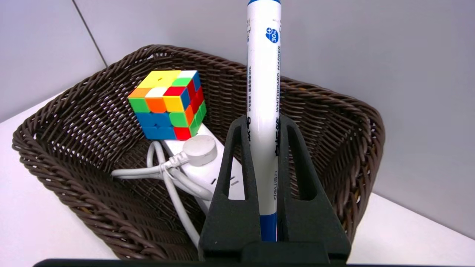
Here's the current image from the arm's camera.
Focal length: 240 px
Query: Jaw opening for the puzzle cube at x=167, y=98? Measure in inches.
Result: 3.1 in
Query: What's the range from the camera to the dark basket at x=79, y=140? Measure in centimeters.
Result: 26.5 cm
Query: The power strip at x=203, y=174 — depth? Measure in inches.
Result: 8.6 in
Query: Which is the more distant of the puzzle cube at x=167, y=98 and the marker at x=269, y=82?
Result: the puzzle cube
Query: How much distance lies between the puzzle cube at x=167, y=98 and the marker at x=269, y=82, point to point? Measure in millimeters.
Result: 141 mm
